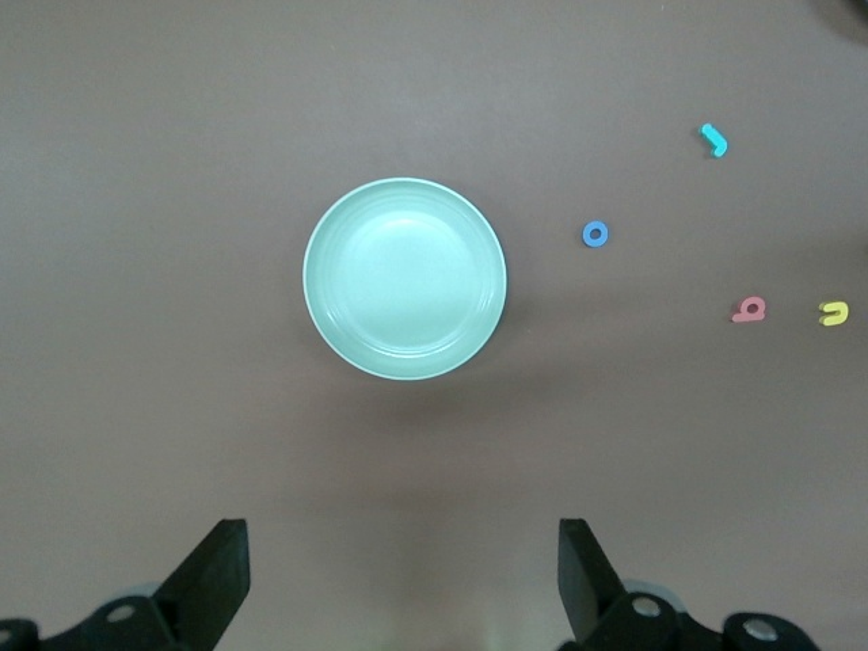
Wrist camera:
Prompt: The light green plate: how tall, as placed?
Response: 0.020 m

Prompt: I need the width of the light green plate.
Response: 0.197 m

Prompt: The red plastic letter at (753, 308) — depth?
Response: 0.534 m

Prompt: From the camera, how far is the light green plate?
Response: 0.531 m

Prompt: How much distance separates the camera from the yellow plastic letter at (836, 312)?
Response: 0.529 m

